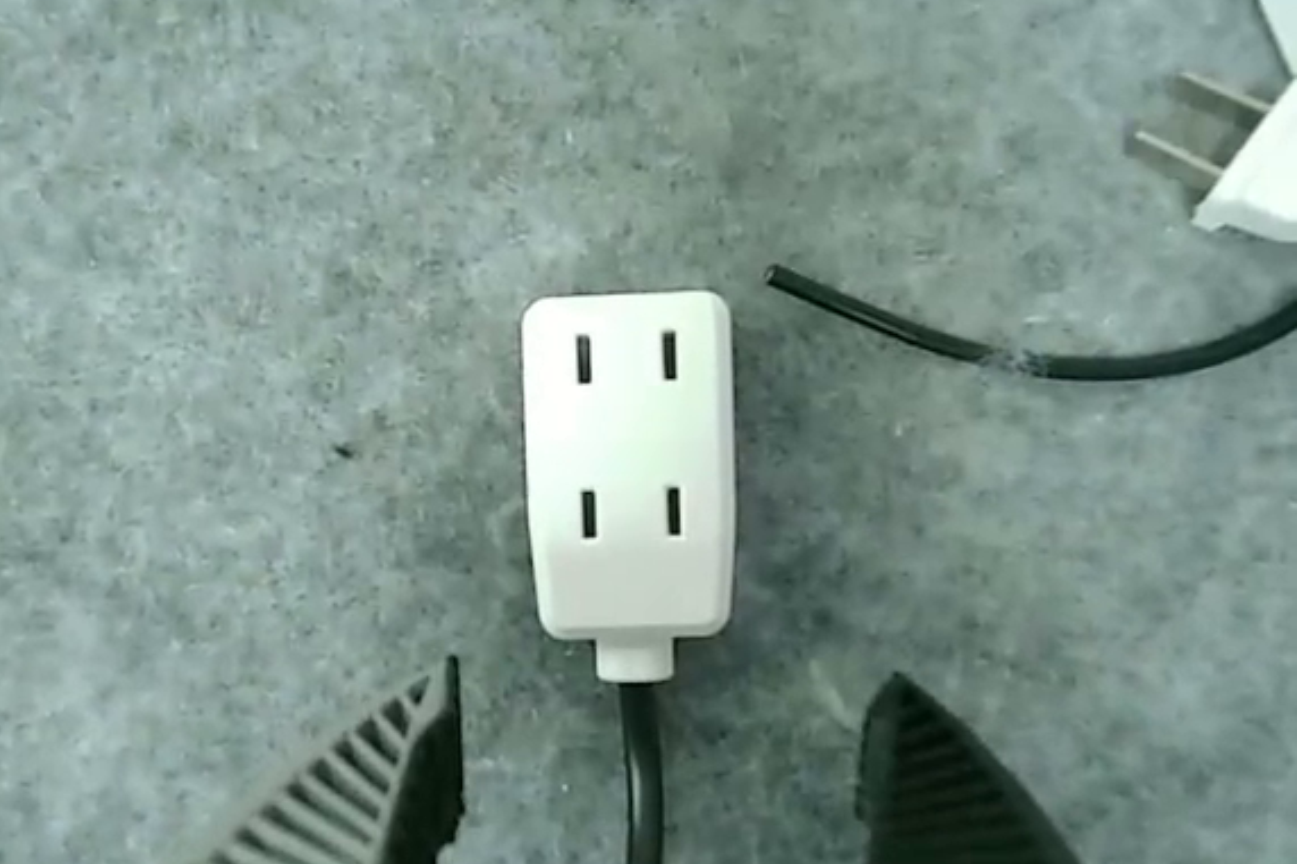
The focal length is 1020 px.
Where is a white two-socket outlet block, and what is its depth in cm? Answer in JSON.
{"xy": [629, 454], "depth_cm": 14.4}
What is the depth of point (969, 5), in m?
0.176
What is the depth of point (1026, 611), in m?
0.164
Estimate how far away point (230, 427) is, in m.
0.167
